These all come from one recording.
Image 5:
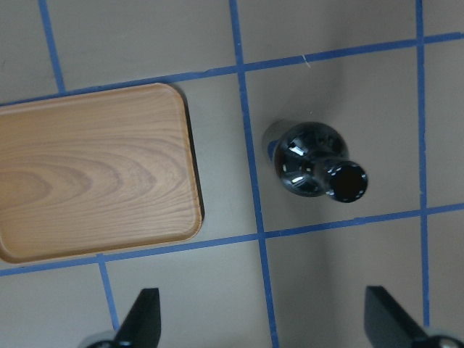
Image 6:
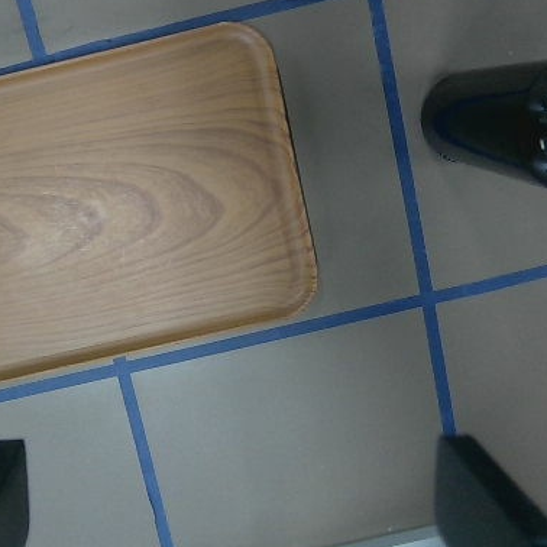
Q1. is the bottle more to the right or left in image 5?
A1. Right.

